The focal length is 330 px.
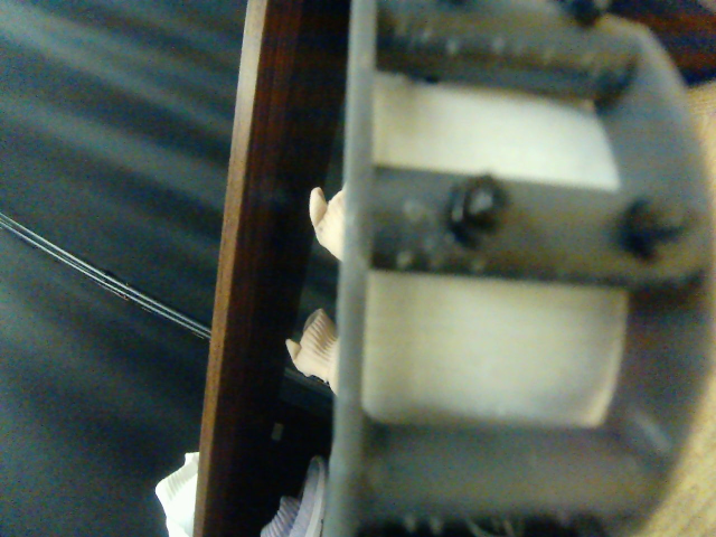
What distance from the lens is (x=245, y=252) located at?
20.3 cm

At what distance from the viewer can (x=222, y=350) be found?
0.217m
